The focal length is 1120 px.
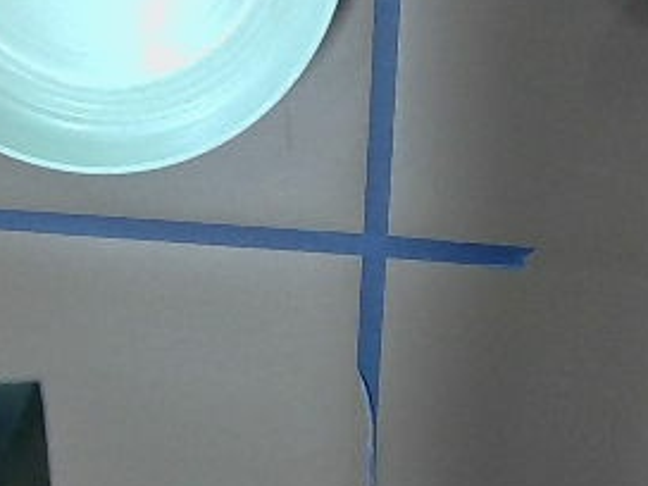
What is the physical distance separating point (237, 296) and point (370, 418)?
79mm

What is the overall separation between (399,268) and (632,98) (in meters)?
0.11

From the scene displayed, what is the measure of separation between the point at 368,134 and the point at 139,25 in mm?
98

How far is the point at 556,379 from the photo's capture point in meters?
0.47

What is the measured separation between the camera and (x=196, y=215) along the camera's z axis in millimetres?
458

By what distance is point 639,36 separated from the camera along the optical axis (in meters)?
0.41

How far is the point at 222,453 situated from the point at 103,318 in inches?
3.24

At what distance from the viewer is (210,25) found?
1.359 ft

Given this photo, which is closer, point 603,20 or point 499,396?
point 603,20

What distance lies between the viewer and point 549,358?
467 mm

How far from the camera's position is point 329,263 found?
1.512ft

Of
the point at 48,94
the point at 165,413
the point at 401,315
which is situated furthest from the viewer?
the point at 165,413

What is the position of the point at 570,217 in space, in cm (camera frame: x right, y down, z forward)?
(9.6, -1.0, 44.0)

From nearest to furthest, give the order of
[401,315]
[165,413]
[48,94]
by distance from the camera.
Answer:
[48,94], [401,315], [165,413]

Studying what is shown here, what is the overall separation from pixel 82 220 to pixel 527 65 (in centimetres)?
19.3

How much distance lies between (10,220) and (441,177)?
0.18 meters

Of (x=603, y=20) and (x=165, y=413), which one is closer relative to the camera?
(x=603, y=20)

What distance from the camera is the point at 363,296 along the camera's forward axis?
46.5 centimetres

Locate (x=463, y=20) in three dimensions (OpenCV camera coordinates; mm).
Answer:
(52, -83, 411)

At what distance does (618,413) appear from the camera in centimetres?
47.4

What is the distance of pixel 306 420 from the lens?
0.49 m

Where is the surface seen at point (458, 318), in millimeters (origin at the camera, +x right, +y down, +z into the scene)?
(55, 30, 464)

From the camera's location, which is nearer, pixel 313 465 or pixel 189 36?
pixel 189 36
